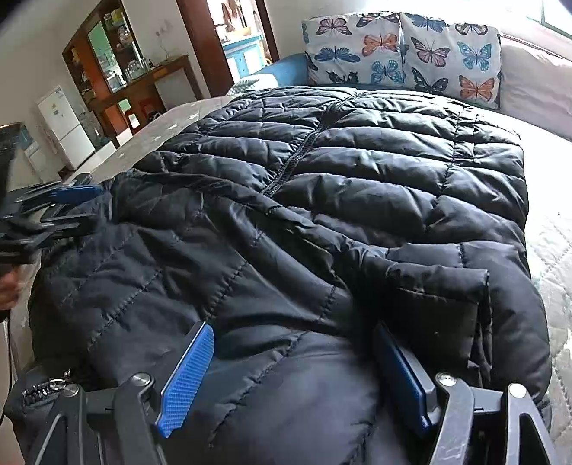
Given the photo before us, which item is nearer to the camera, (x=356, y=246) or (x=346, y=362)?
(x=346, y=362)

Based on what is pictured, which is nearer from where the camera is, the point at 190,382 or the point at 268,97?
the point at 190,382

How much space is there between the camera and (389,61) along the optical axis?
1.19 metres

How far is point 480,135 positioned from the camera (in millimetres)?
176

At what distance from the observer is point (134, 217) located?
0.668ft

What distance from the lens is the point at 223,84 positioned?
2.18 meters

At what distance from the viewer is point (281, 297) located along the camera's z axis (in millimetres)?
131

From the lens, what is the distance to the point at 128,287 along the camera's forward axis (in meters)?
0.15

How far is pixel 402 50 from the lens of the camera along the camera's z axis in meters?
1.12

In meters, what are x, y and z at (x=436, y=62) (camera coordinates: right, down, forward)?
(0.796, -0.930, 1.037)

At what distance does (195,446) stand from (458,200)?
0.626ft

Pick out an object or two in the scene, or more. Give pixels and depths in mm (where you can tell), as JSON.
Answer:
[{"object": "jacket", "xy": [334, 180], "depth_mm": 186}, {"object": "cream pillow", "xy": [541, 85]}]

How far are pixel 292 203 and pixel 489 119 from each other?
231 mm

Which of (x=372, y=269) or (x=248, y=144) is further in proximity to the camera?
(x=248, y=144)

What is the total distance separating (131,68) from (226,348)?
2807mm

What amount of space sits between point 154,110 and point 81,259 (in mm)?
2754

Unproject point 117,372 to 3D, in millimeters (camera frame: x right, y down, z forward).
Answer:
(-89, 71, 103)

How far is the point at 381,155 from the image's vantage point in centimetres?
19.2
